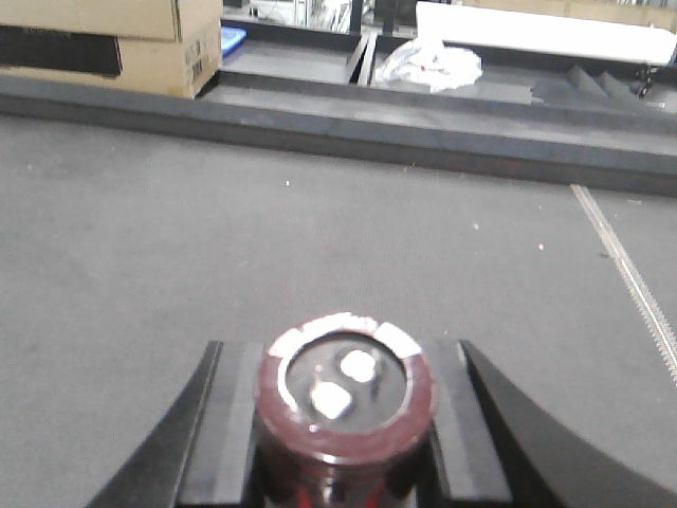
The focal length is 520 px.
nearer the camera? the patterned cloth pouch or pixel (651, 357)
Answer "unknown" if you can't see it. unknown
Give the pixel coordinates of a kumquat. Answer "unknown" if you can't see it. unknown
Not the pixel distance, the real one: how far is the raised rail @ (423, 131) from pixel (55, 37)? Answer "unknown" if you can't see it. Somewhere around 0.642 m.
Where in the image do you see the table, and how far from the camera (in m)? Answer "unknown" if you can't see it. (159, 242), 0.691 m
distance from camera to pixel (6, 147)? Roughly 0.867 m from the viewpoint.
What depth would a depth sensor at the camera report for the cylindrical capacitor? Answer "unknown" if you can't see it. Depth: 0.086 m.
